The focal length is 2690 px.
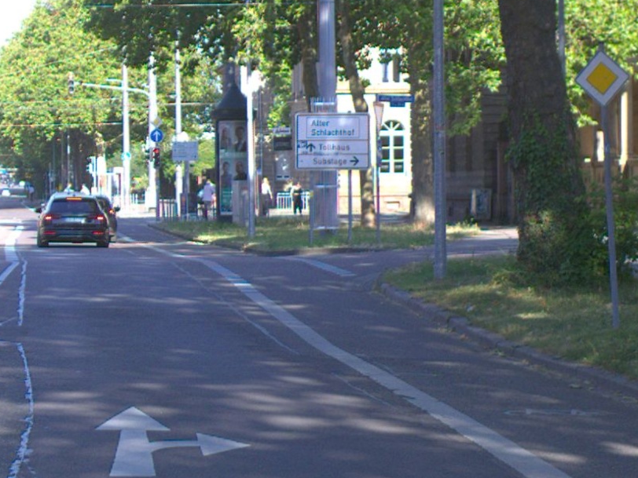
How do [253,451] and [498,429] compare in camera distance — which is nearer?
[253,451]

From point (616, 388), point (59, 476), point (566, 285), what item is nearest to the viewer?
point (59, 476)

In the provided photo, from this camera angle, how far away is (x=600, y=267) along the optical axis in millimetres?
33955

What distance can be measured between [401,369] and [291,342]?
3.97m

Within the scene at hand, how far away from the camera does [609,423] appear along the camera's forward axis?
19.4 m

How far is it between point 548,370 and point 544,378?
1673mm

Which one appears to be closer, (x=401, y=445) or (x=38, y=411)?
(x=401, y=445)

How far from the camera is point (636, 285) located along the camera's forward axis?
3390 cm

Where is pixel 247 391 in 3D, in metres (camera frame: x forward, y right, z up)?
(21.22, -0.57, -1.20)

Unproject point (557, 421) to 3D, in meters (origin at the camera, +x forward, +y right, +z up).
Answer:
(19.35, 1.70, -1.30)

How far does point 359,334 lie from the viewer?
30.5 meters

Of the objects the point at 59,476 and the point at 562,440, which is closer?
the point at 59,476

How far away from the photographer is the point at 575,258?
3428 centimetres

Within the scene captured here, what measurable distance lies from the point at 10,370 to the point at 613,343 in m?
6.03

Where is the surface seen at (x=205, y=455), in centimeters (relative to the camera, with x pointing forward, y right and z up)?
(1598, -67, -128)

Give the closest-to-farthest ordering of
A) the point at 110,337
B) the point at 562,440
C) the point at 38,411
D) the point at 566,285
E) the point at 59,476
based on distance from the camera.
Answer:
1. the point at 59,476
2. the point at 562,440
3. the point at 38,411
4. the point at 110,337
5. the point at 566,285

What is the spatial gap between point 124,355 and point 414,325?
7190 mm

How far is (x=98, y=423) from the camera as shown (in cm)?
1799

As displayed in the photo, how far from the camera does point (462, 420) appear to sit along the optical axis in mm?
19126

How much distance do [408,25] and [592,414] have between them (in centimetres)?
5733

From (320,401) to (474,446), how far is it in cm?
349

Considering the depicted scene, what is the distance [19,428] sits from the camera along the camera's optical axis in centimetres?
1758

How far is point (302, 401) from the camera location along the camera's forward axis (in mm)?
20482
